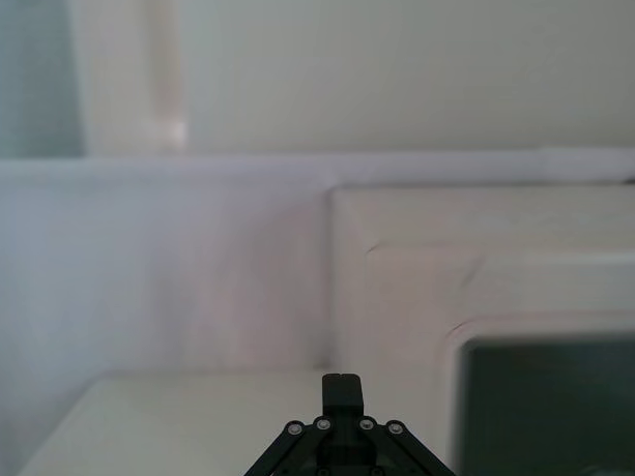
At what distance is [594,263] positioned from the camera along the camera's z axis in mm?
234

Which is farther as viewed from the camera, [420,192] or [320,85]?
[320,85]

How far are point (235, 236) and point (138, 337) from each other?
0.642 feet

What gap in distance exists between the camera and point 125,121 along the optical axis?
1.869 feet

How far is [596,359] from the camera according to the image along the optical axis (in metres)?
0.258

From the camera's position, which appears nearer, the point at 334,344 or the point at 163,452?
the point at 163,452

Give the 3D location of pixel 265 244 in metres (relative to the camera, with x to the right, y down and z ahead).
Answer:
(-0.066, 0.008, 0.524)

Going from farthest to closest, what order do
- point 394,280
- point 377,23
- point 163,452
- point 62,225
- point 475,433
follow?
1. point 377,23
2. point 62,225
3. point 163,452
4. point 475,433
5. point 394,280

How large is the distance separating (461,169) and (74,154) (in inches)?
20.89

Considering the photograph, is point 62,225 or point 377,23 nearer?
point 62,225

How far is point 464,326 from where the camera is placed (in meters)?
0.238

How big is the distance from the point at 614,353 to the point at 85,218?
0.547 meters

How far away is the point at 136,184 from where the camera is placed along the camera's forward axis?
1.643 ft

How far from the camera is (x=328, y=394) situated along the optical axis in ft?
0.509

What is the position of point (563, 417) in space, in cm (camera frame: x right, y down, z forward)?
(16.3, 12.0, 27.1)

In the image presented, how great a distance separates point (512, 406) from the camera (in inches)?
10.43

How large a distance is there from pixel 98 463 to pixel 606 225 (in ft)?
1.661

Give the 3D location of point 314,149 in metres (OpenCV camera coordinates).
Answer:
(-0.004, -0.128, 0.594)

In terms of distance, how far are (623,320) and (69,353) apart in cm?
60.8

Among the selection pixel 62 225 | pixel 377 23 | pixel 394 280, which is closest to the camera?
pixel 394 280

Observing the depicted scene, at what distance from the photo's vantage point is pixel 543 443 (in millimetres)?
275

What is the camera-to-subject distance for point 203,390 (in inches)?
20.72

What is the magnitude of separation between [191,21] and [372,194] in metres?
0.340
